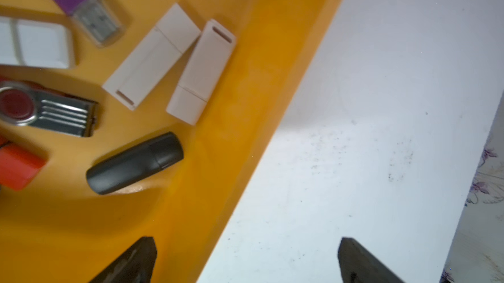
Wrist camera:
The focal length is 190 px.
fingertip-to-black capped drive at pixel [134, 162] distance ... 7.5 centimeters
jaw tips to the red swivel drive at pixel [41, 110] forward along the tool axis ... 2.5 centimeters
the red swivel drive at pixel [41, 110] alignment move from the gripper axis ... left by 9.7 centimeters, up by 5.8 centimeters
